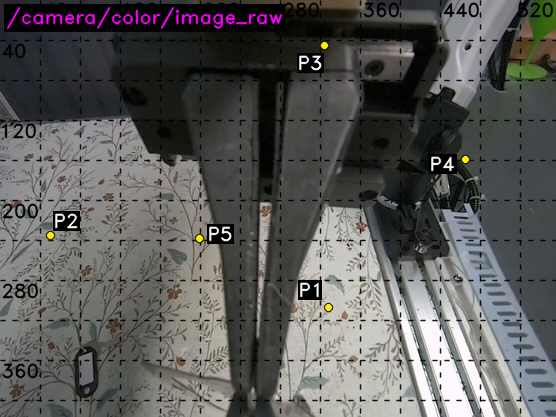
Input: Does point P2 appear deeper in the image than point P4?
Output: No.
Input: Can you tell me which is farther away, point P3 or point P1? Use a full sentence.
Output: Of point P3 and point P1, the one with the larger depth is point P1.
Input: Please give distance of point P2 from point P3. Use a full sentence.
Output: The estimated distance from point P3 to point P2 is 48.2 centimetres.
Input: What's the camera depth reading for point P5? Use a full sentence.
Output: Looking through the camera, point P5 is about 41.9 centimetres away.
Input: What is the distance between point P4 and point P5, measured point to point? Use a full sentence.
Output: Taking depth into account, point P4 and point P5 are 41.5 centimetres apart.
